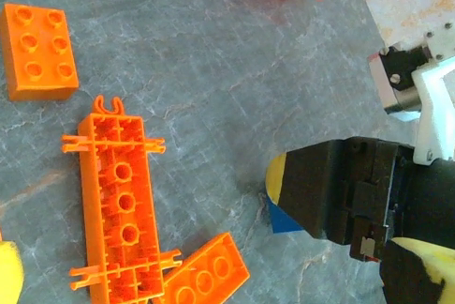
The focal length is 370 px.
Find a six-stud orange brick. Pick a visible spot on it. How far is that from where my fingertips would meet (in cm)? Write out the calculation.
Where the fingertips would meet: at (198, 259), depth ~ 9.4 cm
Six-stud orange brick: at (35, 35), depth ~ 19.3 cm
Ahead = object depth - fingertip depth = 19.3 - 9.4 = 9.9 cm
Right of the fingertips ~ -8.5 cm
Down from the fingertips ~ -8.1 cm
Total distance = sqrt(ahead**2 + right**2 + down**2) = sqrt(9.9**2 + (-8.5)**2 + (-8.1)**2) = 15.4 cm
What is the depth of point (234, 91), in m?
0.308
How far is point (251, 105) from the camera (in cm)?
31.4
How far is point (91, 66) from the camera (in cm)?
23.1
